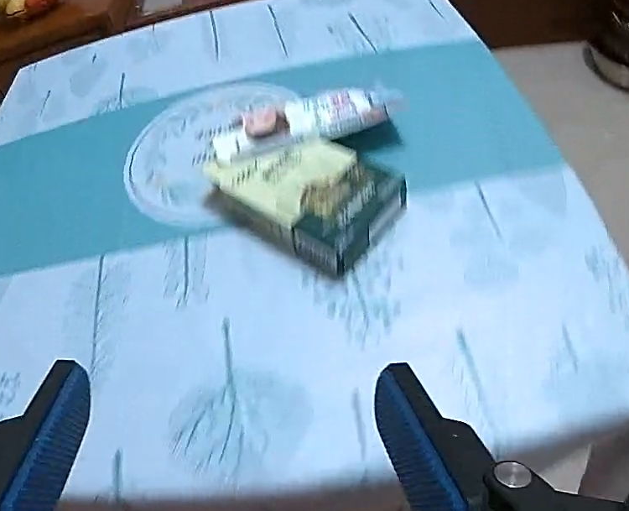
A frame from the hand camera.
1. Given the spot at x=627, y=175 and the spot at x=383, y=13, return the one closer to the camera.
the spot at x=383, y=13
2. If you measured from the camera, how much farther would the spot at x=159, y=32 be than the spot at x=349, y=218 (cm)?
~30.7 centimetres
3. Could you estimate how far the spot at x=551, y=500 is from the camera (cm)?
~7.4 centimetres
4. depth of the spot at x=288, y=130
(Unit: cm)
~45.2 centimetres
